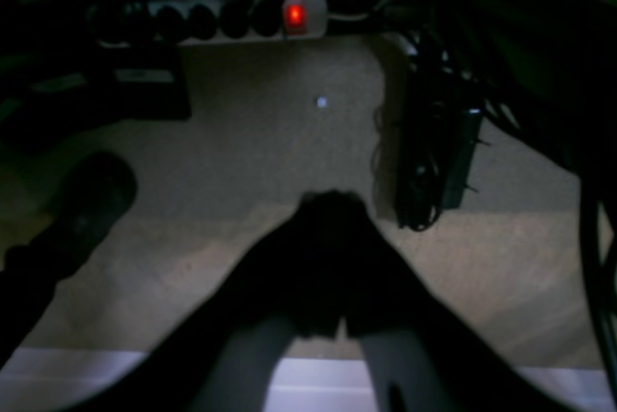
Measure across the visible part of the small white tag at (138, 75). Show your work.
True size ≈ 9.7 cm
Opposite edges: (115, 75), (172, 76)
Apparent size = sqrt((172 - 115)^2 + (76 - 75)^2) = 57 px
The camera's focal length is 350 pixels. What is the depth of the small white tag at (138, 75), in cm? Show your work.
Depth = focal length * true size / apparent size = 350 * 9.7 / 57 = 59.6 cm
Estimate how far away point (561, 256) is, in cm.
83.4
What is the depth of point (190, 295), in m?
0.929
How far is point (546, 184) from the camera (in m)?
0.726
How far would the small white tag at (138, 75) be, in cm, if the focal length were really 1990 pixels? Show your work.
Depth = focal length * true size / apparent size = 1990 * 9.7 / 57 = 338.6 cm
